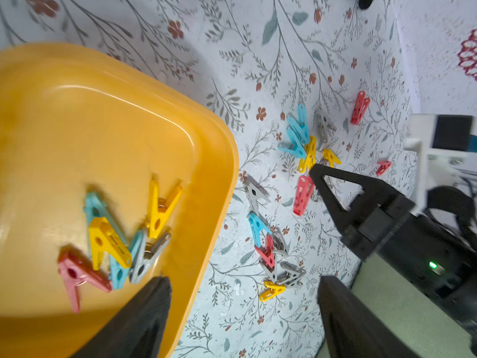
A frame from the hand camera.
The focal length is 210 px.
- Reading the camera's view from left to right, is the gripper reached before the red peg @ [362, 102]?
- Yes.
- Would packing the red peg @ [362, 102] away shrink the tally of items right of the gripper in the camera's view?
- Yes.
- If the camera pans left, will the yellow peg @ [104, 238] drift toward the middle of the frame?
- Yes.
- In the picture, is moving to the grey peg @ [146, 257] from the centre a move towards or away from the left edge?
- Towards.
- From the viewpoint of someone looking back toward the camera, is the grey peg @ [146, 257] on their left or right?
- Right.
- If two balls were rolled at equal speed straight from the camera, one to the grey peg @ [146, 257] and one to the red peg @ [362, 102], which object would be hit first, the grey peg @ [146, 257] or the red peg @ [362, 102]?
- The grey peg.
